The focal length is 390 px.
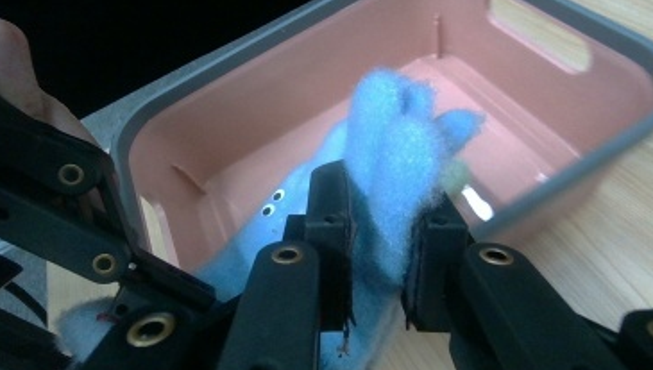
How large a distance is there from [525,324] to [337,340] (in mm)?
43

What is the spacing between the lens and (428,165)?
0.267 ft

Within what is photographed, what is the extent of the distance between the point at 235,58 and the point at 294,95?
57 millimetres

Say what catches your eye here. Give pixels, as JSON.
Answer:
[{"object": "pink tub", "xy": [580, 63]}]

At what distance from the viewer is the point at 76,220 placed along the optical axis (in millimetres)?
87

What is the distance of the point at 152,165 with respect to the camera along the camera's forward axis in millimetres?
267

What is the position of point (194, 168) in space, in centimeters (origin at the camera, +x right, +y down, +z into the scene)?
(-10.2, -1.3, 30.0)

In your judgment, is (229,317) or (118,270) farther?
(118,270)

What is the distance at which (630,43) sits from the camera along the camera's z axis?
0.607 ft

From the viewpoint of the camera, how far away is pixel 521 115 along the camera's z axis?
0.277 meters

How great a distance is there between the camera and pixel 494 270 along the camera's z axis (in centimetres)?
6.7

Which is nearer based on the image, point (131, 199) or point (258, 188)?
point (131, 199)

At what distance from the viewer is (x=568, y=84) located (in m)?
0.232

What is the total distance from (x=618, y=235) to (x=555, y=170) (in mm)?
51

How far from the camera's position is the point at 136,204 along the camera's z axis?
223 millimetres

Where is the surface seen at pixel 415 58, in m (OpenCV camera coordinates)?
(0.076, -0.108, 0.329)

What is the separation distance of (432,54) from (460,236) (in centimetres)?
28.7

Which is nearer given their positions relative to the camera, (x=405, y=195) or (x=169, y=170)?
(x=405, y=195)
